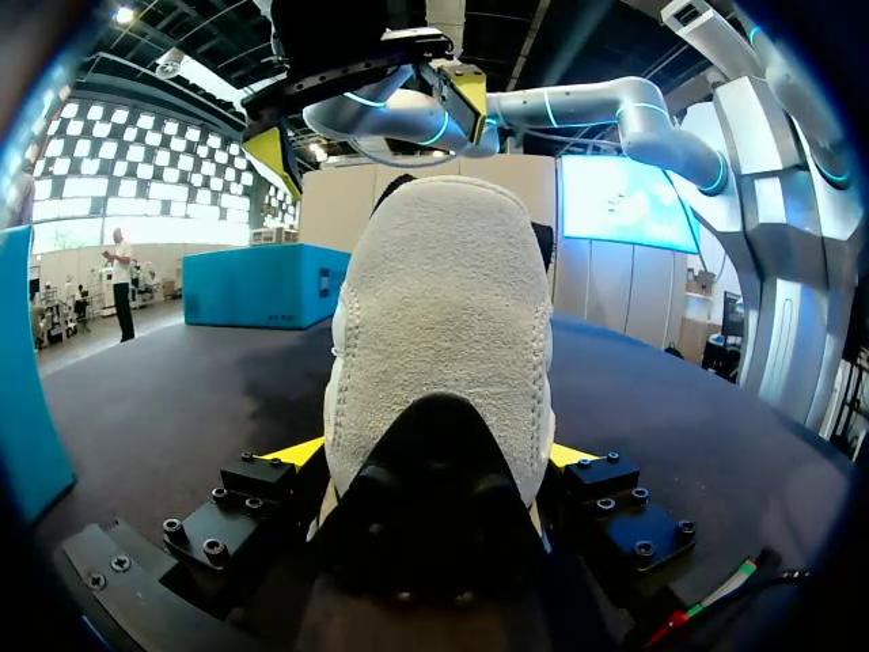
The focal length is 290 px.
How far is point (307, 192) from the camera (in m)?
2.384
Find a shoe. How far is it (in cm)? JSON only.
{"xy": [444, 306], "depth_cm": 7.8}
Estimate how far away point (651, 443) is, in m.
0.148
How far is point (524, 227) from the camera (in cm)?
8.6
